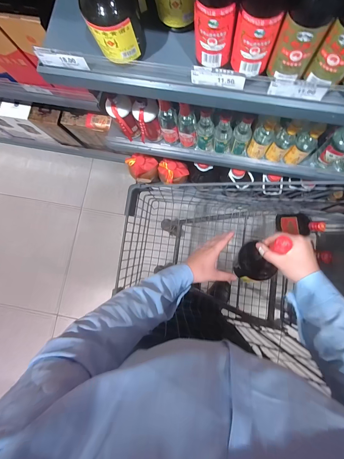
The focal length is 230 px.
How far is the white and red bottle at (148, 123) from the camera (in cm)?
72.2
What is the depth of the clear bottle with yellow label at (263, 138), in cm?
69.9
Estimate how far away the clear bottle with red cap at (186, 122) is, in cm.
70.3
